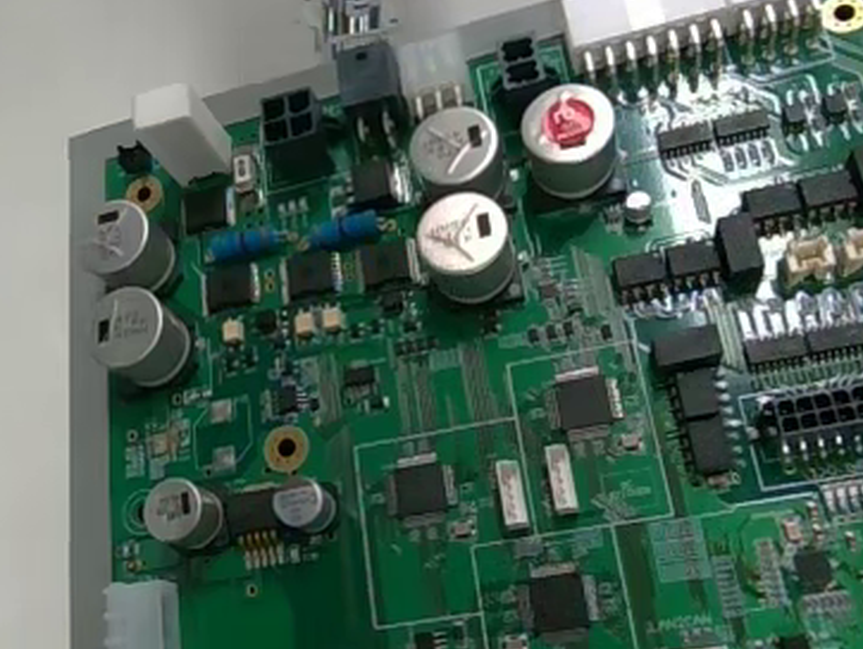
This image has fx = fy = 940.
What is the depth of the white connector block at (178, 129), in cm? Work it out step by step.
Physical span ~ 2.4 cm
Endpoints: (148, 90), (212, 174)
Span in the image = sqrt((212 - 148)**2 + (174 - 90)**2) = 106 px
Depth = focal length * physical span / span in the image = 940 * 2.4 / 106 = 21.3 cm
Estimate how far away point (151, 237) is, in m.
0.201
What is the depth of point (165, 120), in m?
0.196
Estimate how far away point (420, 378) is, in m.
0.189
